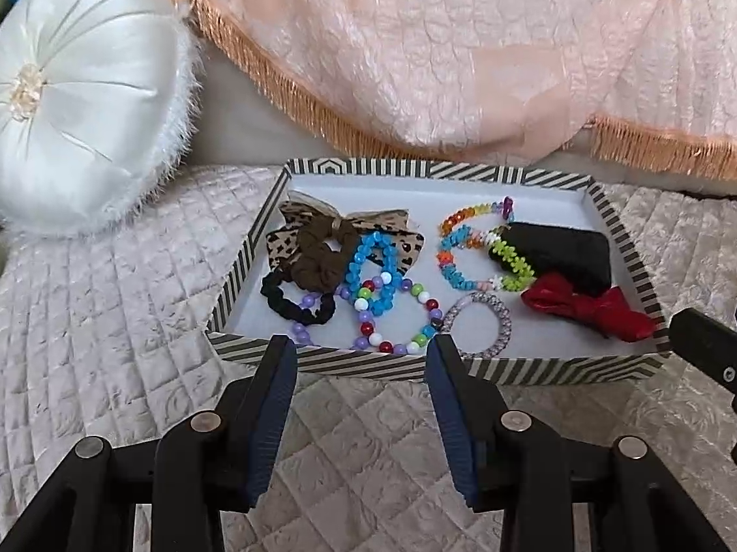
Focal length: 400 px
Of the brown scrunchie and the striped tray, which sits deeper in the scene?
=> The brown scrunchie.
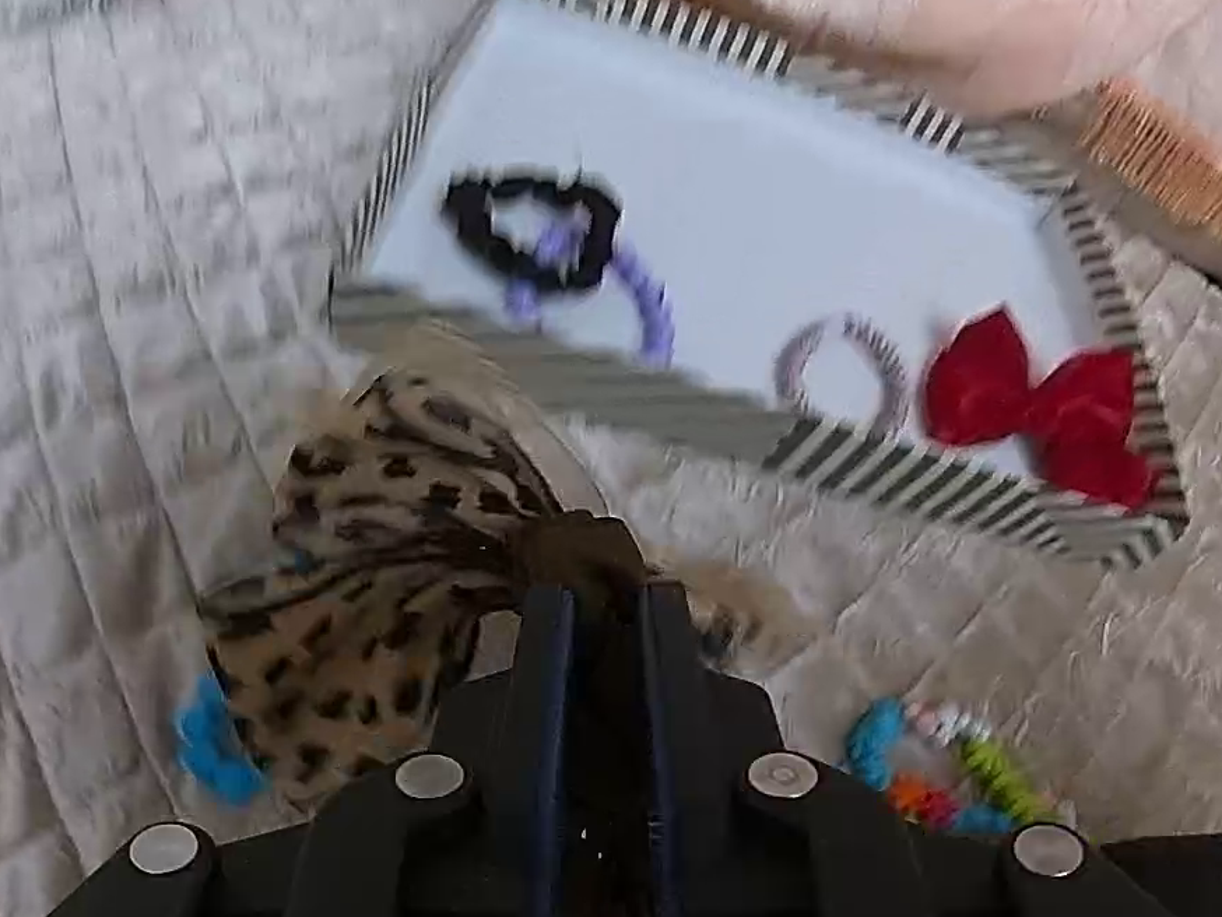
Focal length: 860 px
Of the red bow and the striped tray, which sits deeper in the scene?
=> The red bow.
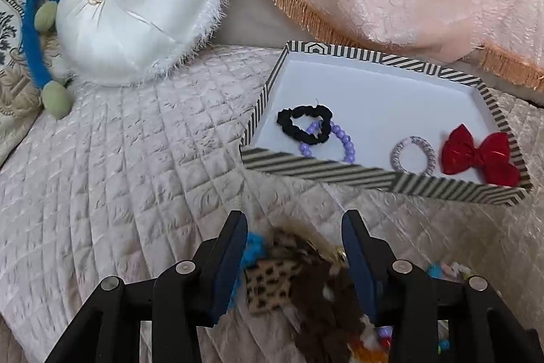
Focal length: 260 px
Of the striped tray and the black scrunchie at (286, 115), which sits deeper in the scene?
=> The black scrunchie.
